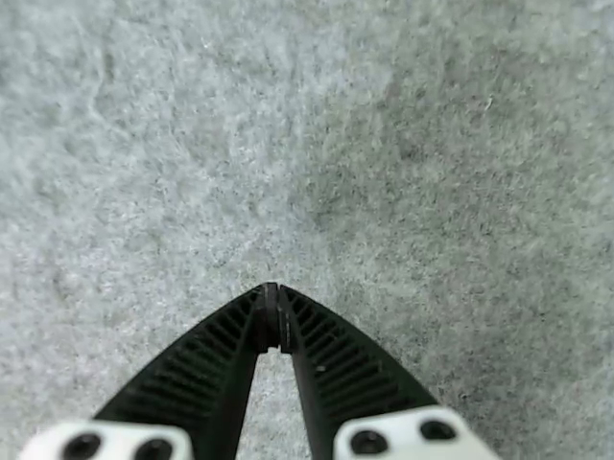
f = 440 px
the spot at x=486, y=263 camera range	16.0 cm
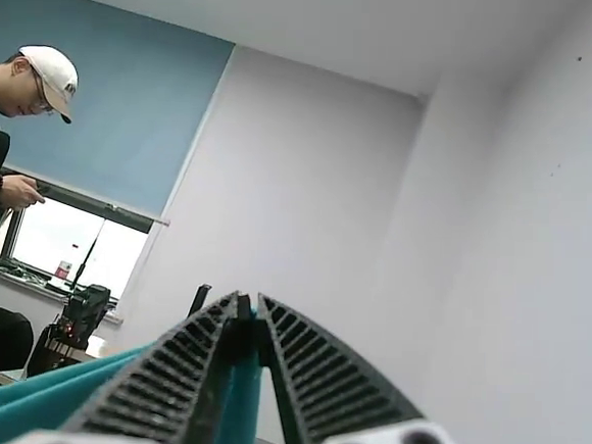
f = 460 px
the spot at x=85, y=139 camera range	224.2 cm
